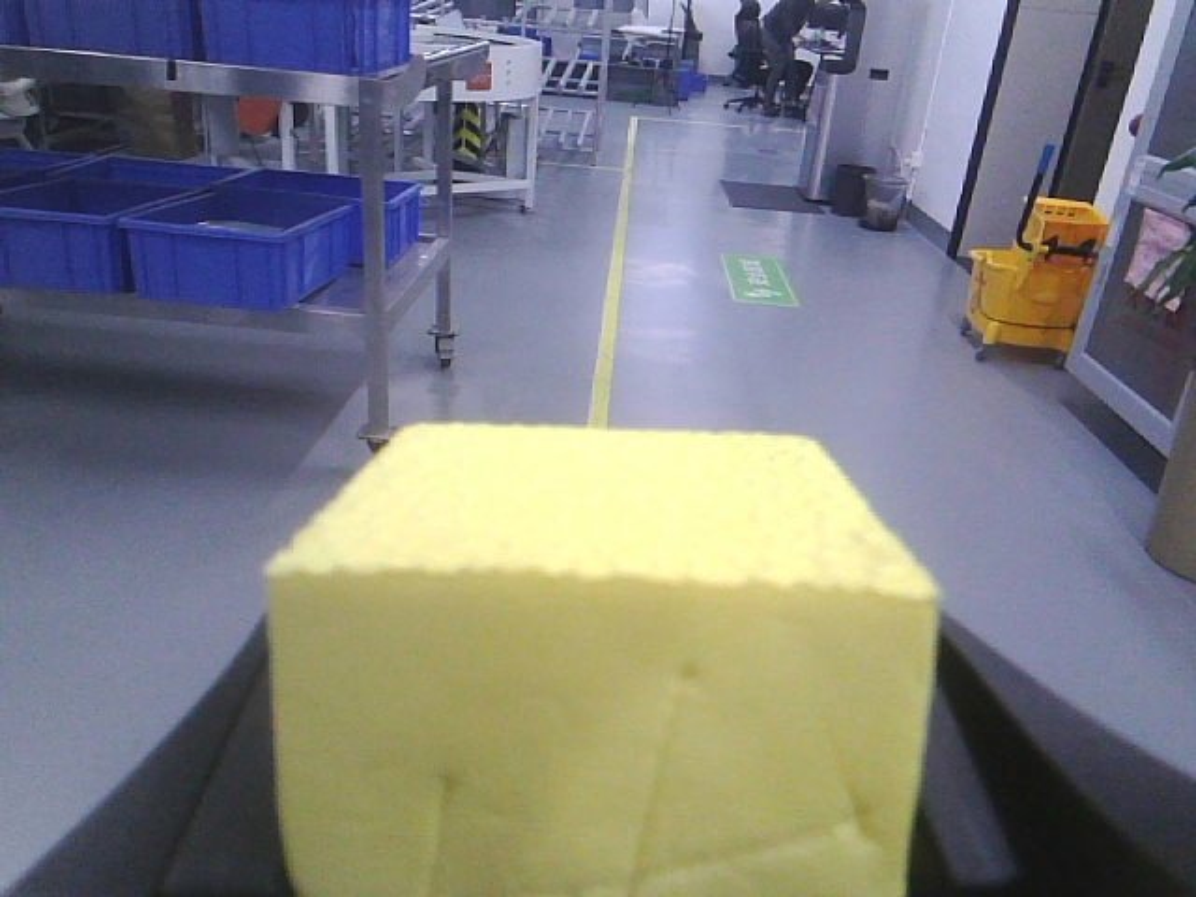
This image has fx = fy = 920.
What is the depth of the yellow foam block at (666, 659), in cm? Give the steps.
Real size ≈ 5.3 cm
Edges: (271, 659), (935, 659)
Size in pixels = 935 - 271 = 664 px
Distance = focal length · real size / size in pixels = 920 · 5.3 / 664 = 7.3 cm
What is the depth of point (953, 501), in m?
2.256
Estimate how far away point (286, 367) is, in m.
2.686
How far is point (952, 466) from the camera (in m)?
2.440
